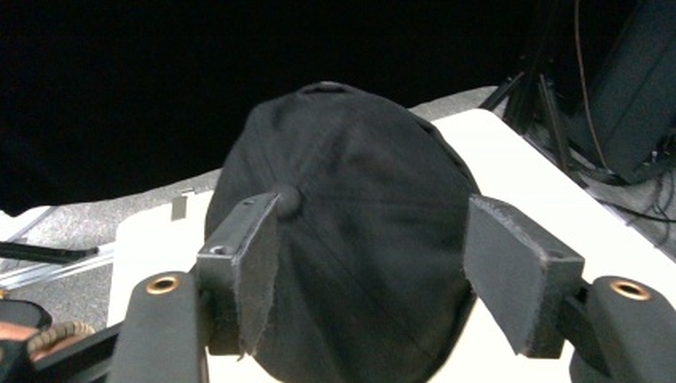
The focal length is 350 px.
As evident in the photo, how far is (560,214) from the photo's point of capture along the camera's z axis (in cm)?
42.5

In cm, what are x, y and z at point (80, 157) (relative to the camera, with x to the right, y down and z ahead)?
(-79.4, -11.0, 106.4)

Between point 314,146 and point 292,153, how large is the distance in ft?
0.036

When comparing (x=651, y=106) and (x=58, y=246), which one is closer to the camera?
(x=651, y=106)

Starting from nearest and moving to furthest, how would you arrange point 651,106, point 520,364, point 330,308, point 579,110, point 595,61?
point 330,308 → point 520,364 → point 651,106 → point 595,61 → point 579,110

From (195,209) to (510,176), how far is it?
0.442m

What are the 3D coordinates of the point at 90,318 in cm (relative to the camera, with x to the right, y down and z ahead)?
(-77.2, 39.3, 107.4)

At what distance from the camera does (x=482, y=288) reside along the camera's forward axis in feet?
0.313

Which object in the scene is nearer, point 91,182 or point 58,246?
point 91,182

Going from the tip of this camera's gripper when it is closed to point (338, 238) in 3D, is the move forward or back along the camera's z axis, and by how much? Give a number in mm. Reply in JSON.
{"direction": "forward", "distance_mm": 39}

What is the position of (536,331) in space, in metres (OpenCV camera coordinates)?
(0.043, 0.029, 0.073)

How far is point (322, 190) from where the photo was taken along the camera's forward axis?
15.4 cm

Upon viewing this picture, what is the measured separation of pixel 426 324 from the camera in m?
0.162

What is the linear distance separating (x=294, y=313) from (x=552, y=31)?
1385 millimetres

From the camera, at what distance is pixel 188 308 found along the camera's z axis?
0.198 ft

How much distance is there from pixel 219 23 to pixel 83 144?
557 millimetres

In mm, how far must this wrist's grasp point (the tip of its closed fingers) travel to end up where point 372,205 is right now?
48

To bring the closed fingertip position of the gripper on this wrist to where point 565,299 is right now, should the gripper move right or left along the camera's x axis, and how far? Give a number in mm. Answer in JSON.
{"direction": "right", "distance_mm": 37}

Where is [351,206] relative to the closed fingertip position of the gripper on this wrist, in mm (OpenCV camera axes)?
(-2, -2, 45)

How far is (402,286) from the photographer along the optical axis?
15.6 centimetres

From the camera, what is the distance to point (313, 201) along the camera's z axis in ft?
0.498

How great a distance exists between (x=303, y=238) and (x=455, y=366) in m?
0.260

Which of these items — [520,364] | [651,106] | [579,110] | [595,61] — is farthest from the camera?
[579,110]

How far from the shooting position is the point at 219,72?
100.9cm

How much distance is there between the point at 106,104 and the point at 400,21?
0.913m

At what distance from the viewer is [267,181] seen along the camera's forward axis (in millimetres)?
160

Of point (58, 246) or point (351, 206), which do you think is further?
point (58, 246)
